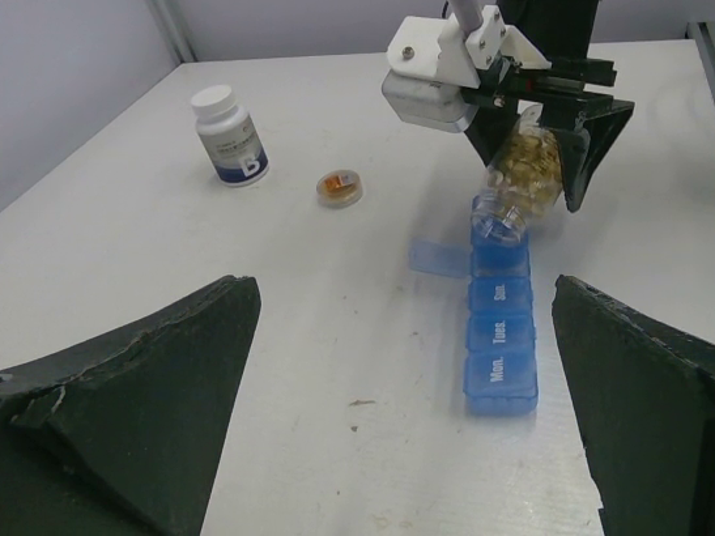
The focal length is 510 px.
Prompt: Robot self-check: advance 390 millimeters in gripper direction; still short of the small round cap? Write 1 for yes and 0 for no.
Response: 0

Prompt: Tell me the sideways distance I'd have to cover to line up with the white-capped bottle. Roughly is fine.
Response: left by 158 millimeters

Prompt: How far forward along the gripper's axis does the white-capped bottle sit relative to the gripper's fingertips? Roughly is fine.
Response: 277 millimeters

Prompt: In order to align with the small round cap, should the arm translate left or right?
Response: left

